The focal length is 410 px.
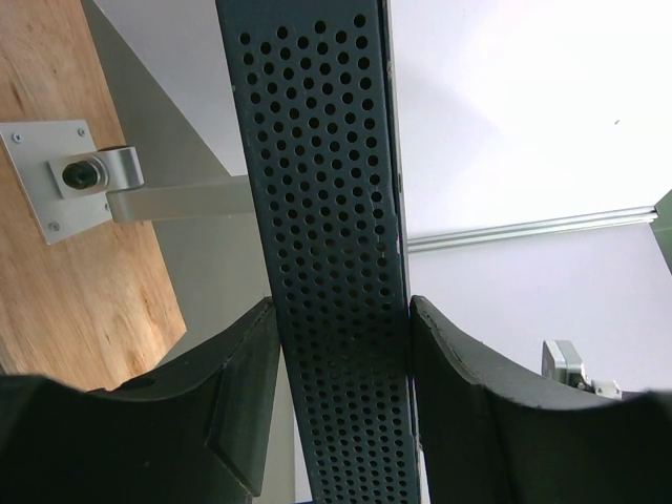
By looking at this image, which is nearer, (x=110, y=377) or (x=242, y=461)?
(x=242, y=461)

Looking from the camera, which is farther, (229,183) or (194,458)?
(229,183)

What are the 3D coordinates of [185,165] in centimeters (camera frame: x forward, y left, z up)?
(60.7, 23.2, 13.0)

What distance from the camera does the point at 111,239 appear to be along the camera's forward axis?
0.420 m

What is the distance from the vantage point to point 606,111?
70.4 centimetres

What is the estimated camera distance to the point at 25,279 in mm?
318

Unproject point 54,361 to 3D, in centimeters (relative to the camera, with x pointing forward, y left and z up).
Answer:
(33.4, 23.6, -9.0)

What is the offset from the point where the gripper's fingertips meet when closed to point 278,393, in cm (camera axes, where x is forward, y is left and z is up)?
(72.6, 13.5, -28.1)

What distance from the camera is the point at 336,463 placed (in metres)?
0.155

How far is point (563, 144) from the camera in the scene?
0.780 metres

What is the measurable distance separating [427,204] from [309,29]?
34.13 inches

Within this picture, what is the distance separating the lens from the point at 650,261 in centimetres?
103.7

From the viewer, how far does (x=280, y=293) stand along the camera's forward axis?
133 millimetres

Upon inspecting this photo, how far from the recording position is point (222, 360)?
8.8 cm

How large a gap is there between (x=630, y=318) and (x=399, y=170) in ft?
3.665

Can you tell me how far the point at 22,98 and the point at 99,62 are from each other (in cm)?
12.4

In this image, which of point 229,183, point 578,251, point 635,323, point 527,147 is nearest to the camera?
point 229,183

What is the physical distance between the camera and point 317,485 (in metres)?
0.161

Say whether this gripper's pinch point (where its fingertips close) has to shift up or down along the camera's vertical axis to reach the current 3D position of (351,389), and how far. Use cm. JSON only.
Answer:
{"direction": "down", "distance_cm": 2.8}

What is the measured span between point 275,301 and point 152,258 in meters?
0.406

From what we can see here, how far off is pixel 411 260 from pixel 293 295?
977 mm

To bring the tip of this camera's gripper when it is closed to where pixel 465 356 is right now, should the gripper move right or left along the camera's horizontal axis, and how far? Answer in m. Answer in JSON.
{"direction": "right", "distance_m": 0.026}

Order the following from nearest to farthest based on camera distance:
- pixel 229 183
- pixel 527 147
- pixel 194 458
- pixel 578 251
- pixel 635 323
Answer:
pixel 194 458
pixel 229 183
pixel 527 147
pixel 635 323
pixel 578 251

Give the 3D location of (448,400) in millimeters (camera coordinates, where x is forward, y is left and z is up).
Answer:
(83, -22, -30)

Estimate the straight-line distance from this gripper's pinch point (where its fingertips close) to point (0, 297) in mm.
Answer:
292

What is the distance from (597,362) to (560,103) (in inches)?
24.50

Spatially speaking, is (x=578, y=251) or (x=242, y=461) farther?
(x=578, y=251)
